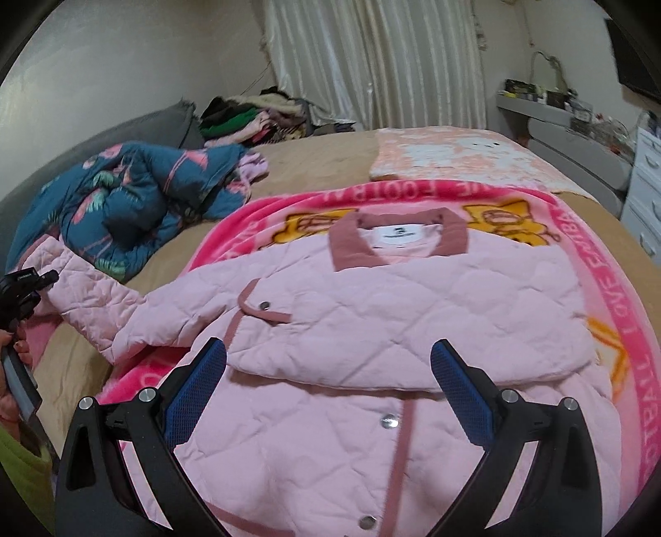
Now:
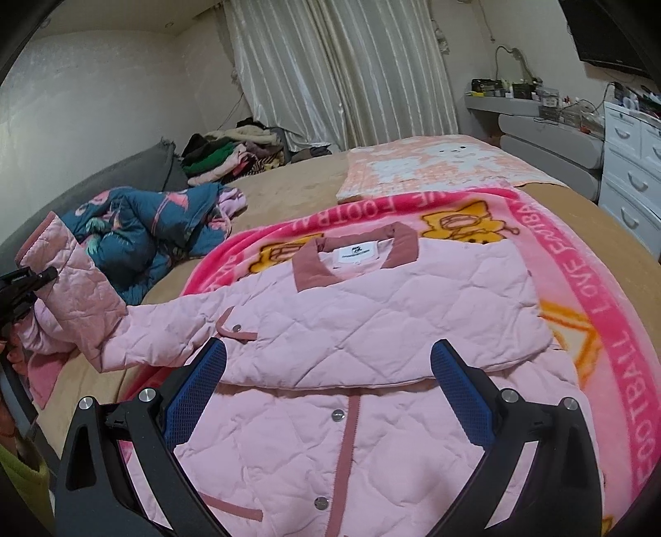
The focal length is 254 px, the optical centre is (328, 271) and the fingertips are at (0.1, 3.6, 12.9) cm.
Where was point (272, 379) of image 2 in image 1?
[313, 375]
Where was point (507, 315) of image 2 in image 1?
[562, 324]
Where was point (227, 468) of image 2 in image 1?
[248, 478]
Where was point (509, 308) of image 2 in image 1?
[564, 317]
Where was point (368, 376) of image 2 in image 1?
[429, 378]
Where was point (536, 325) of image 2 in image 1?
[586, 338]
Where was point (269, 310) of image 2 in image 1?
[305, 287]
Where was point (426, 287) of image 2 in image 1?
[485, 282]
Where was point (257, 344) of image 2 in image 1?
[291, 329]
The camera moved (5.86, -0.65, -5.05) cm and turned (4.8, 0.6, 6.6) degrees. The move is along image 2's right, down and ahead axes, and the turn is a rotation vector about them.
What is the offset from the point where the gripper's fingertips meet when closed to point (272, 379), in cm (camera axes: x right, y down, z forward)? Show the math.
Same point in image 1: (313, 375)
Lens distortion: too large to triangulate
Depth by eye ≈ 26.7 cm
Right of the camera ≈ -6.4 cm
Down from the camera ≈ 12.4 cm
Offset = (right, down, depth) - fingertips = (-6.4, 12.4, 26.7) - (0.1, 3.6, 12.9) = (-6.5, 8.8, 13.8) cm
Is that point where the fingertips would close? no
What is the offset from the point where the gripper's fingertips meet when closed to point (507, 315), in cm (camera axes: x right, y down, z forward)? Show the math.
Same point in image 1: (562, 324)
Lens distortion: too large to triangulate
Depth by eye ≈ 23.3 cm
Right of the camera ≈ 20.3 cm
Down from the camera ≈ 5.0 cm
Offset = (right, down, depth) - fingertips = (20.3, 5.0, 23.3) - (0.1, 3.6, 12.9) = (20.2, 1.4, 10.4) cm
Is that point where the fingertips would close? no
